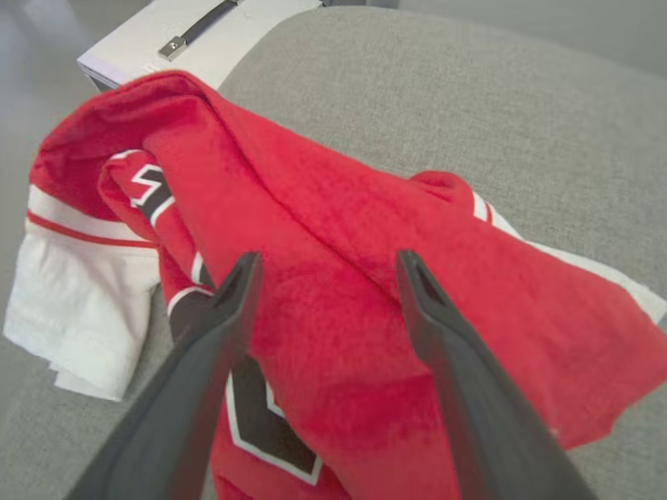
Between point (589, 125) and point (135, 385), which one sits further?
point (589, 125)

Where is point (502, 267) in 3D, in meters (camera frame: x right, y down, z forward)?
(0.055, 0.006, 0.114)

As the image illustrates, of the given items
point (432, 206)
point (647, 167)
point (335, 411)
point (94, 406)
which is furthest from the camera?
point (647, 167)

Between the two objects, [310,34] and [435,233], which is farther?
[310,34]

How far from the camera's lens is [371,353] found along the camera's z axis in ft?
0.327

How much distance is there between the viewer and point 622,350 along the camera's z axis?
112 millimetres

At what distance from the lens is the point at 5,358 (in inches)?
19.73

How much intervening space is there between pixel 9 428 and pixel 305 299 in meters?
0.174

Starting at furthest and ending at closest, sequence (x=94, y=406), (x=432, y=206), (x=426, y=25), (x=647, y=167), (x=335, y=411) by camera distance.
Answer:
(x=426, y=25)
(x=647, y=167)
(x=94, y=406)
(x=432, y=206)
(x=335, y=411)

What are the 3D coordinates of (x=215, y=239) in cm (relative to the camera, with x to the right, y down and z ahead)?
(-3.9, -0.3, 10.9)

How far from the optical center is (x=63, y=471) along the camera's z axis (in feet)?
0.469

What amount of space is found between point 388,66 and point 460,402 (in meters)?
0.237

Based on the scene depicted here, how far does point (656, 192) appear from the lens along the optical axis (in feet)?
0.620

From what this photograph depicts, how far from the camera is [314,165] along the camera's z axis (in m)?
0.118

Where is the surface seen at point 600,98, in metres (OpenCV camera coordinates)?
(0.175, -0.099, 0.222)

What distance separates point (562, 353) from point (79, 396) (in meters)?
0.203

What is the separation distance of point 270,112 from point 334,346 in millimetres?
183

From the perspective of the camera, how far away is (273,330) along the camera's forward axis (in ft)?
0.339

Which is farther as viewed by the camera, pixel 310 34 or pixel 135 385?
pixel 310 34

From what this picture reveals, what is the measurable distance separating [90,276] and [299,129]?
0.144 metres

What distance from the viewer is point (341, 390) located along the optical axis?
97mm

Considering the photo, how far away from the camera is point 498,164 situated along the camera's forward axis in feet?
0.645

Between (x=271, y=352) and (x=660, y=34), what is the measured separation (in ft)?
1.836
